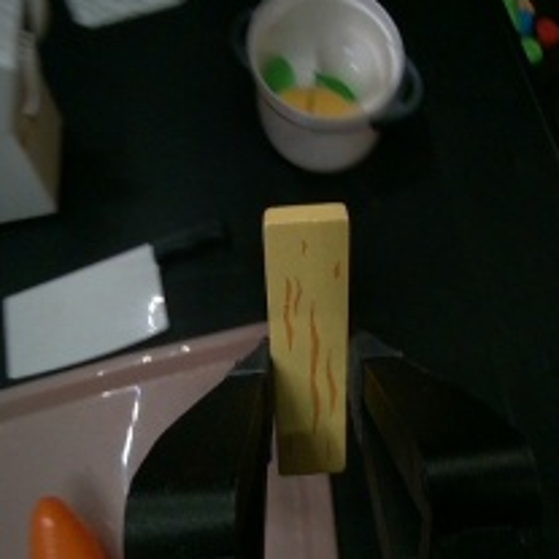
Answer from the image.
[request] Camera distance of the surface at (114, 257)? Tell me briefly.
[reply] About 31.7cm.
[request] Where along the depth axis is the surface at (449, 241), counting from the camera? Tell me briefly.
[reply] About 32.3cm from the camera.
[request] In this photo, does the surface at (471, 52) lie less than 20cm from the point the shot was taken from? Return a boolean.
[reply] False
[request] Between the surface at (114, 79) and the toy cleaver at (106, 303), what's the distance? Tell me briefly.
[reply] Approximately 16.7cm.
[request] Need to know if the surface at (114, 79) is further from the camera than the toy cleaver at (106, 303). Return a boolean.
[reply] True
[request] The surface at (90, 117) vs the surface at (511, 322): is the first one nearer the camera? Return a boolean.
[reply] False
